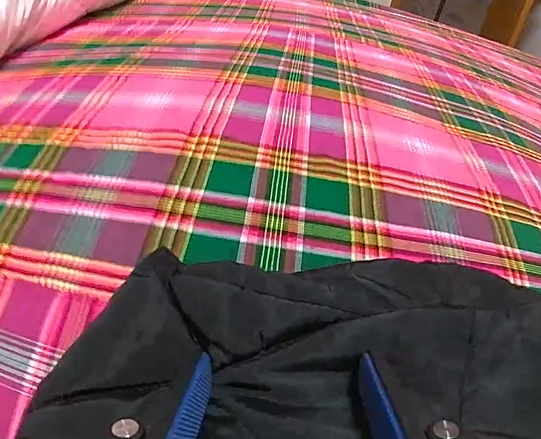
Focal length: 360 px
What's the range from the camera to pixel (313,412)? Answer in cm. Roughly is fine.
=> Roughly 11 cm
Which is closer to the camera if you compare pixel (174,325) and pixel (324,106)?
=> Pixel (174,325)
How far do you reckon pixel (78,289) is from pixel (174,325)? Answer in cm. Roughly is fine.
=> Roughly 10 cm
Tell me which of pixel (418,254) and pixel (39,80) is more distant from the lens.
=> Pixel (39,80)
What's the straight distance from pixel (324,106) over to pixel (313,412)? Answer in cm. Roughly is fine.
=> Roughly 32 cm
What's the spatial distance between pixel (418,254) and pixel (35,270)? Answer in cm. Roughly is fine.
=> Roughly 26 cm
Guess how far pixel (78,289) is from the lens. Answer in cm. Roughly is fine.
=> Roughly 20 cm
